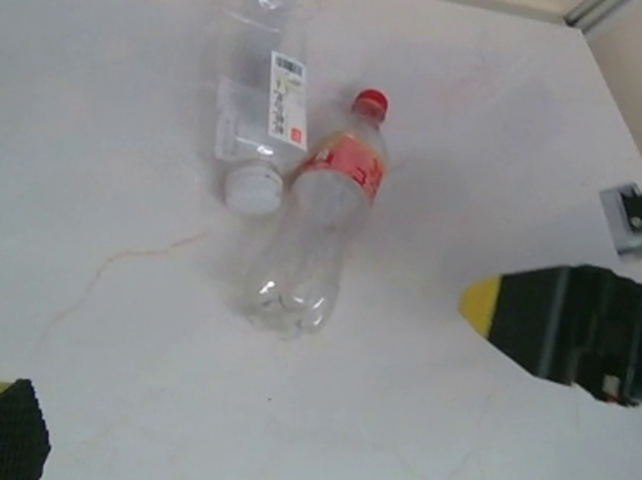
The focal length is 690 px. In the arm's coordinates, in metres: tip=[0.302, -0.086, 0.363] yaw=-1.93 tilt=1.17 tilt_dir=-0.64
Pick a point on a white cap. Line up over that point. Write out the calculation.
White cap: at (254, 186)
Spot straight below the gripper: below the picture
Error right in the picture ~ 0.098 m
Error up in the picture ~ 0.246 m
Picture right, in the arm's axes = (cos(yaw), sin(yaw)) = (cos(-1.93), sin(-1.93)) = (-0.352, -0.936)
Picture up, in the arm's axes = (-sin(yaw), cos(yaw)) = (0.936, -0.352)
Move = error right * picture right + error up * picture up = 0.098 * (-0.352, -0.936) + 0.246 * (0.936, -0.352) = (0.196, -0.178) m
New position = tip + move = (0.302, -0.086) + (0.196, -0.178) = (0.498, -0.264) m
Distance to move = sqrt(0.196**2 + (-0.178)**2) = 0.265 m
Lined up already (within 0.02 m)? 0.265 >= 0.02, so no
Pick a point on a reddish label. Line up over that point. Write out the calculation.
Reddish label: at (345, 153)
Spot straight below the gripper: below the picture
Error right in the picture ~ 0.160 m
Error up in the picture ~ 0.288 m
Picture right, in the arm's axes = (cos(yaw), sin(yaw)) = (cos(-1.93), sin(-1.93)) = (-0.352, -0.936)
Picture up, in the arm's axes = (-sin(yaw), cos(yaw)) = (0.936, -0.352)
Move = error right * picture right + error up * picture up = 0.160 * (-0.352, -0.936) + 0.288 * (0.936, -0.352) = (0.213, -0.251) m
New position = tip + move = (0.302, -0.086) + (0.213, -0.251) = (0.515, -0.337) m
Distance to move = sqrt(0.213**2 + (-0.251)**2) = 0.329 m
Lined up already (within 0.02 m)? 0.329 >= 0.02, so no
